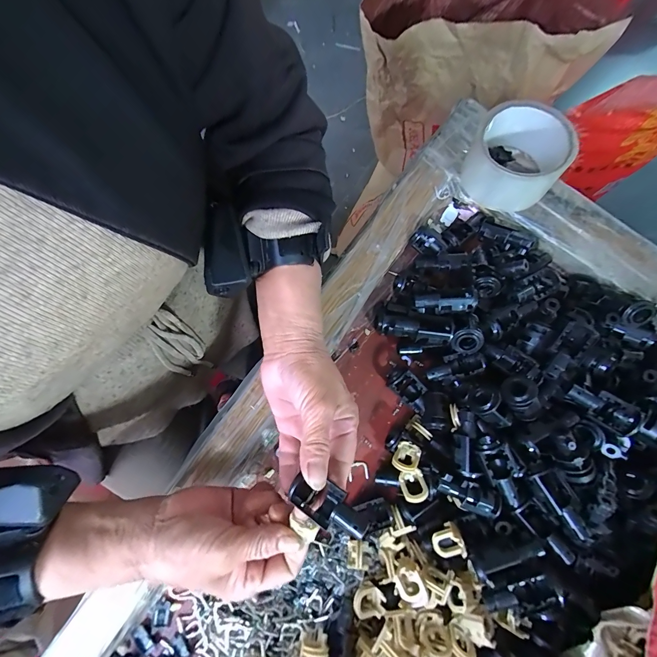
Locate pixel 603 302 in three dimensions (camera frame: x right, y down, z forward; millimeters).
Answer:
(281, -26, 327)

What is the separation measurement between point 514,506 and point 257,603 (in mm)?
228

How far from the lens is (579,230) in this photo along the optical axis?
33.1cm

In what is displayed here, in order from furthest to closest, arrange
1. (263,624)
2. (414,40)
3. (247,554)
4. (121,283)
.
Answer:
(414,40) → (263,624) → (247,554) → (121,283)

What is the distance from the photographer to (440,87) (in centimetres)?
59.0

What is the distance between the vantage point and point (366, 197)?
43.72 inches

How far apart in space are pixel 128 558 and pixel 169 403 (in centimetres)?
17.3

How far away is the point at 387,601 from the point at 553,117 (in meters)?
0.461

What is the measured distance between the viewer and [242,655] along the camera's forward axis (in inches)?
10.32

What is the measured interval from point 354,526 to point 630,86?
2.254 feet

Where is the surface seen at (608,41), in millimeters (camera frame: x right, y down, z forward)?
(400, -411, 457)

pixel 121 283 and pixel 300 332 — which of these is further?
pixel 300 332

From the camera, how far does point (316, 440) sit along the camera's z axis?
210 mm

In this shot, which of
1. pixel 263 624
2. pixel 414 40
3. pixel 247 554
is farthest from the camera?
pixel 414 40

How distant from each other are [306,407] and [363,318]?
13.8 cm

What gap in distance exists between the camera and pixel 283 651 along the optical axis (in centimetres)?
26.4

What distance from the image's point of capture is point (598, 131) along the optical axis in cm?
50.5

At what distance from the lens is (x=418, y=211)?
1.113ft

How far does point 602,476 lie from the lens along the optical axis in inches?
10.73

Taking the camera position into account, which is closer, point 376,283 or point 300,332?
point 300,332

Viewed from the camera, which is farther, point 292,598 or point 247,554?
point 292,598

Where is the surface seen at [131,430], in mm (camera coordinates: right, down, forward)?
(-215, 111, 350)

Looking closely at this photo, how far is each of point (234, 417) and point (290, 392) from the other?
0.089 meters
